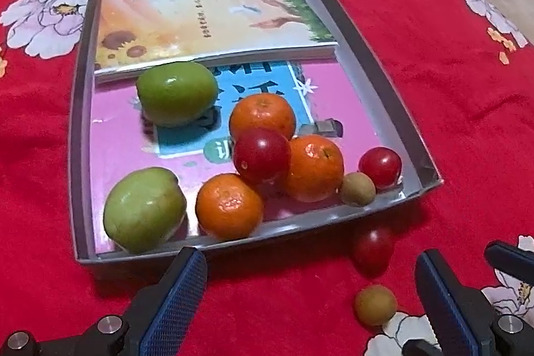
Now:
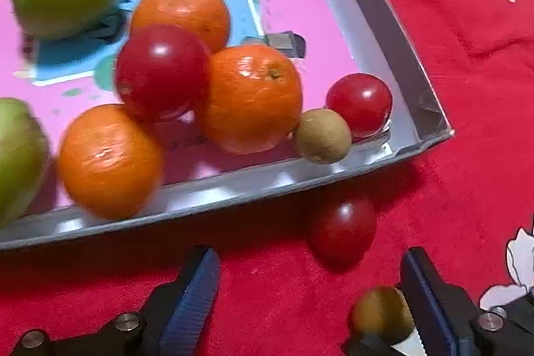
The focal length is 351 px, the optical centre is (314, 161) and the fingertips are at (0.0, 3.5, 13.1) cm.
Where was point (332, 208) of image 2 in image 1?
[365, 233]
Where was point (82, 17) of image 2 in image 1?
[193, 113]
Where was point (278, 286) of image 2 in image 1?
[331, 286]
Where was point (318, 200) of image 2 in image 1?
[355, 228]
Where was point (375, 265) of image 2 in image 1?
[395, 272]
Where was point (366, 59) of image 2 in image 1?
[384, 133]
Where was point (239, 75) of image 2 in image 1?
[307, 156]
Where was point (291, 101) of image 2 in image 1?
[338, 170]
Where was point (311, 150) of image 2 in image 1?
[351, 199]
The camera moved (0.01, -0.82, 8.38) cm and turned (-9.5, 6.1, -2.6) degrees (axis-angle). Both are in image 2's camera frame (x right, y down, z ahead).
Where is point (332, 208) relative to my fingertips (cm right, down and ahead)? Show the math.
In image 1: (365, 233)
Lens distortion: too large to triangulate
Depth: about 13.6 cm
Right of the camera = (x - centre x) * depth / focal length = (332 - 314) * 13.6 / 351 = 0.7 cm
Down from the camera = (y - centre y) * depth / focal length = (208 - 161) * 13.6 / 351 = 1.8 cm
From the fingertips = (right, down, depth) - fingertips = (0.7, 1.8, 13.6) - (0.0, 3.5, 13.1) = (0.7, -1.7, 0.5) cm
Is that point where the fingertips would close? maybe
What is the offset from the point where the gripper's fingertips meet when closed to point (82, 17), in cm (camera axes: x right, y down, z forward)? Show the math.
In image 1: (193, 113)
Lens distortion: too large to triangulate
Depth: about 11.6 cm
Right of the camera: about -9.9 cm
Down from the camera: about -6.1 cm
From the fingertips = (right, down, depth) - fingertips = (-9.9, -6.1, 11.6) - (0.0, 3.5, 13.1) = (-9.9, -9.6, -1.5) cm
Is that point where the fingertips would close? no
